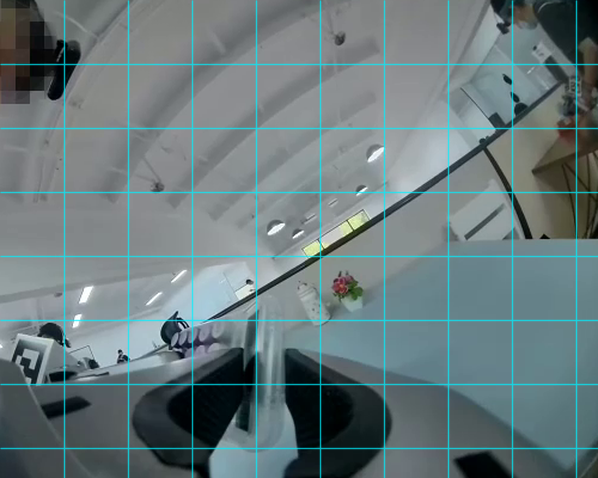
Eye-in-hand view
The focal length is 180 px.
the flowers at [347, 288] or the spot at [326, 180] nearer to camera the flowers at [347, 288]
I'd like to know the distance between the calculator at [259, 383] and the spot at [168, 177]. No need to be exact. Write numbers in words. thirteen feet
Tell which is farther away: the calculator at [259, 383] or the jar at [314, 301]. the jar
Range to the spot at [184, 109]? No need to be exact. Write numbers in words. six feet
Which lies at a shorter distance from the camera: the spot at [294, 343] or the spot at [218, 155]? the spot at [294, 343]
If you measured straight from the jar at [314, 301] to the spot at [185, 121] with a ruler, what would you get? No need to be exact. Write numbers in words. ten feet
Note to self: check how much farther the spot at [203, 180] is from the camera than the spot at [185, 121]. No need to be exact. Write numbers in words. four feet
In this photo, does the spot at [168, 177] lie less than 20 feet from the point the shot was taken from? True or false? true
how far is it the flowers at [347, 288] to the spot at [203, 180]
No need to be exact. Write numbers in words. twelve feet
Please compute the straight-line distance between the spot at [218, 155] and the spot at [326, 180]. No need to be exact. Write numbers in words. thirteen feet
